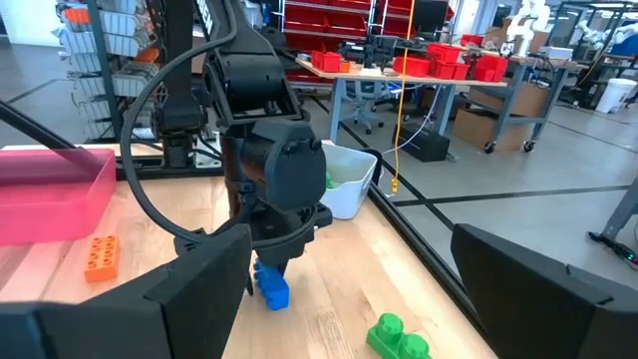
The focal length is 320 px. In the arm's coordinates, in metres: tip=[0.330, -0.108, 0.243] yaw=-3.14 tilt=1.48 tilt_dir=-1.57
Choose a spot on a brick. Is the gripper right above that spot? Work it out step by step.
Brick: at (271, 289)
Going straight down, the gripper lands: below the image
Error right in the image ~ -0.049 m
Error up in the image ~ 0.193 m
Image right, in the arm's axes = (cos(yaw), sin(yaw)) = (cos(-3.14), sin(-3.14)) = (-1.000, -0.002)
Image up, in the arm's axes = (-sin(yaw), cos(yaw)) = (0.002, -1.000)
Move = error right * image right + error up * image up = -0.049 * (-1.000, -0.002) + 0.193 * (0.002, -1.000) = (0.049, -0.193) m
Goal = tip + move = (0.330, -0.108) + (0.049, -0.193) = (0.379, -0.301) m
Distance to move = sqrt(0.049**2 + (-0.193)**2) = 0.199 m
Lined up (within 0.02 m)? 0.199 >= 0.02, so no
